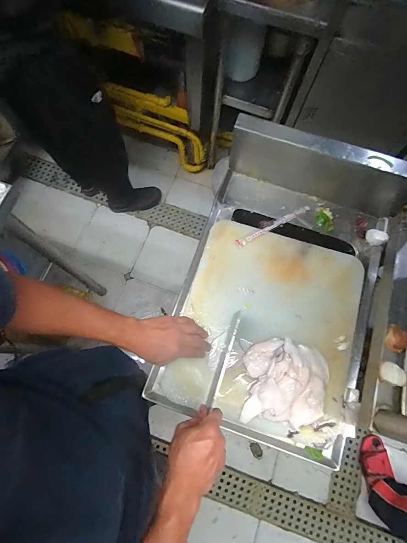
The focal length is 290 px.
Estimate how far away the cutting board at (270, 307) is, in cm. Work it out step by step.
Opposite edges: (290, 238), (238, 423)
Real size ≈ 39.4 cm
Apparent size = √((290 - 238)² + (423 - 238)²) = 192 px
Depth = focal length × real size / apparent size = 290 × 39.4 / 192 = 59.5 cm
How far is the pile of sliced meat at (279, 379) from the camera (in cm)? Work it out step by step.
Opposite edges: (291, 340), (292, 430)
Real size ≈ 17.3 cm
Apparent size = √((292 - 291)² + (430 - 340)²) = 90 px
Depth = focal length × real size / apparent size = 290 × 17.3 / 90 = 55.7 cm
